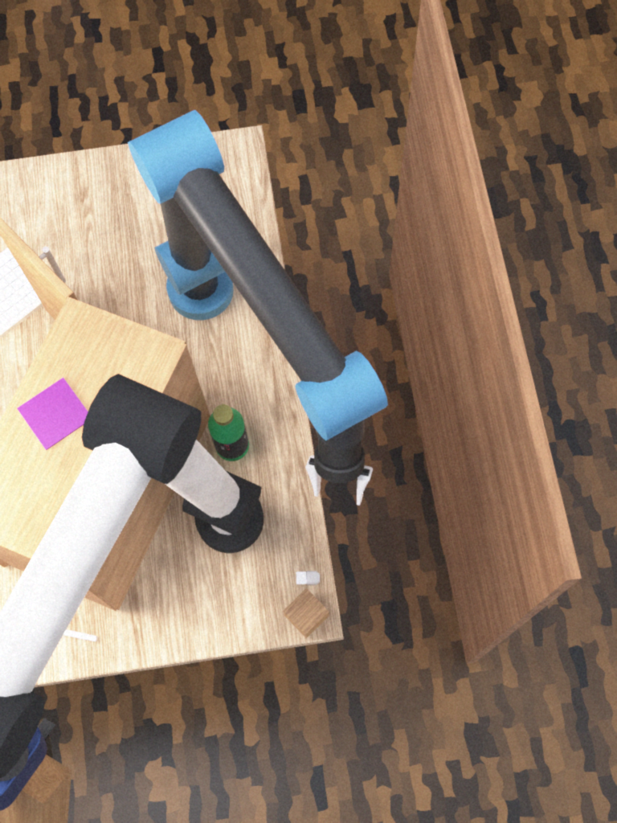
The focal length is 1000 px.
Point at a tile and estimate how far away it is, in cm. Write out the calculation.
Pixel: (54, 413)
Edge pixels: (31, 429), (77, 397)
Size in pixels = √((77 - 31)² + (429 - 397)²) = 56 px
Actual size ≈ 7.6 cm
Distance = focal length · actual size / size in pixels = 1000 · 7.6 / 56 = 135.7 cm
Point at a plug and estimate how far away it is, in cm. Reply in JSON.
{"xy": [308, 578], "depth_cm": 158.1}
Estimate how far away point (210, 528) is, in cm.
159.3
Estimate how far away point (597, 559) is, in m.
2.307
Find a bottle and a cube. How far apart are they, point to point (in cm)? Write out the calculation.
Bottle: at (228, 433), depth ≈ 155.5 cm
Cube: at (306, 612), depth ≈ 152.9 cm
Offset in the image plane ≈ 29.8 cm
Depth offset = 155.5 - 152.9 = 2.6 cm
Total distance = √(offset in the image plane² + depth offset²) = √(29.8² + 2.6²) = 29.9 cm
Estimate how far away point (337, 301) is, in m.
2.546
